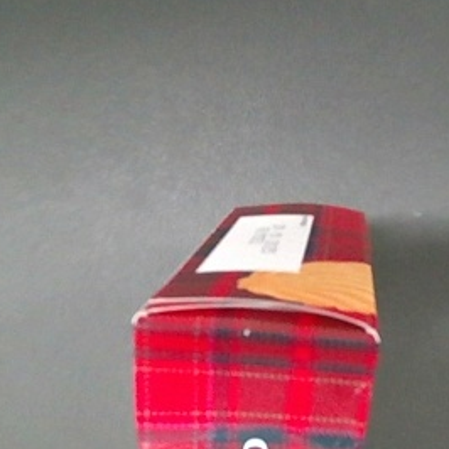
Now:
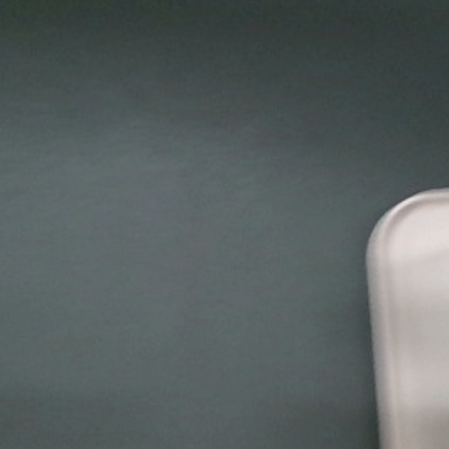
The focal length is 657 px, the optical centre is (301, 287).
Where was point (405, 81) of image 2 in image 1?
out of view
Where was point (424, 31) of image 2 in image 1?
out of view
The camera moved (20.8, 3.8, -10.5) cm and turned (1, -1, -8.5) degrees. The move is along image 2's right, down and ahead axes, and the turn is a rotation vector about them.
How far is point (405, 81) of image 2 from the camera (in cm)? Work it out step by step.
Match in image 1: out of view, so can't triangulate
Estimated depth ≈ 37.6 cm
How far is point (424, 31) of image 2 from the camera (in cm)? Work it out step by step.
Match in image 1: out of view, so can't triangulate
Estimated depth ≈ 37.3 cm
